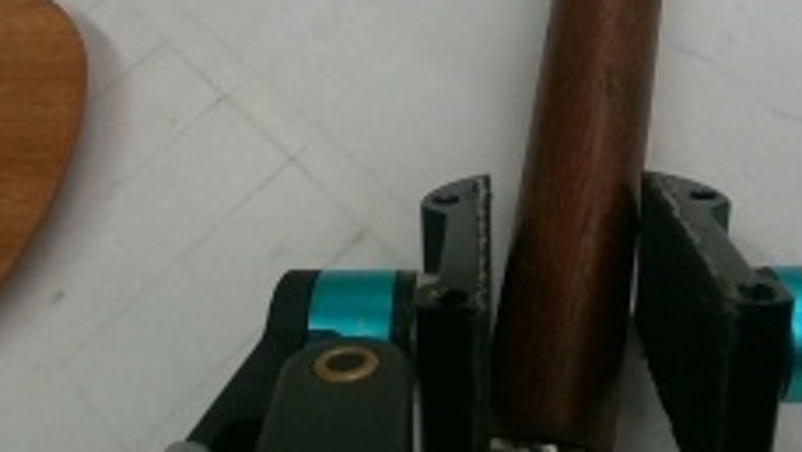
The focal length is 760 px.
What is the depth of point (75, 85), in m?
0.130
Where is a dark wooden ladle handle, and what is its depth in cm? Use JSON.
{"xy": [597, 92], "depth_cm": 9.4}
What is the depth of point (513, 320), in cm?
8.6
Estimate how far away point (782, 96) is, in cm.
12.1
